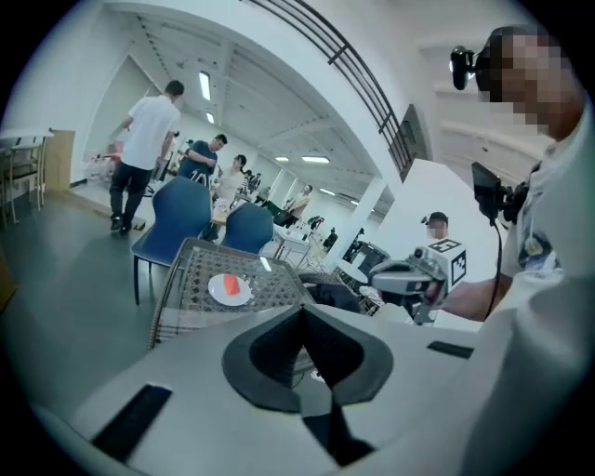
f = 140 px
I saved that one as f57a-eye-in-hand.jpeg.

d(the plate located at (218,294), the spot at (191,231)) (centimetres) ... 75
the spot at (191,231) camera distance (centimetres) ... 88
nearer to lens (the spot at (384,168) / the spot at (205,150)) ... spot at (205,150)
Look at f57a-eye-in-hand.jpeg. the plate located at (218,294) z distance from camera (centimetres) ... 40
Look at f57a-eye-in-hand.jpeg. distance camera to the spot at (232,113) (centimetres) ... 312
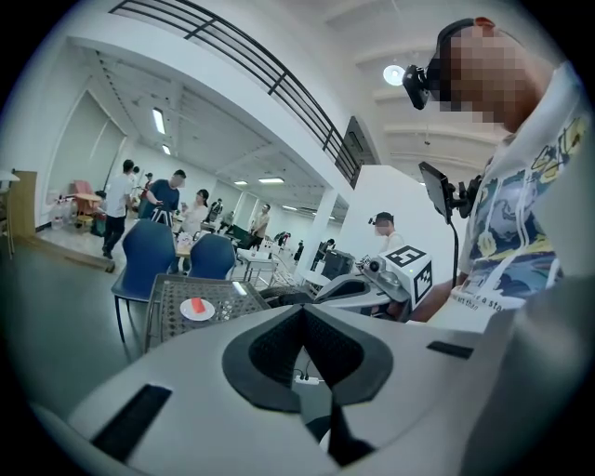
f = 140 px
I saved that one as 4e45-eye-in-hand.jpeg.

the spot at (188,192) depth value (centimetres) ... 479
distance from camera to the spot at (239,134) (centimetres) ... 227
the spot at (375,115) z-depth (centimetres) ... 326
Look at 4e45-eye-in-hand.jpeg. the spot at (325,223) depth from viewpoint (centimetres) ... 308
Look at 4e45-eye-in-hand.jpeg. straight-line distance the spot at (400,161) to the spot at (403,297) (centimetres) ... 716
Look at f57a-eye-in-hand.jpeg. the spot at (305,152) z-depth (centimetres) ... 397
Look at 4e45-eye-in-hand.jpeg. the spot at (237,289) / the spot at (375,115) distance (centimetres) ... 551
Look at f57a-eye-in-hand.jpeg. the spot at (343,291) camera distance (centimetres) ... 89
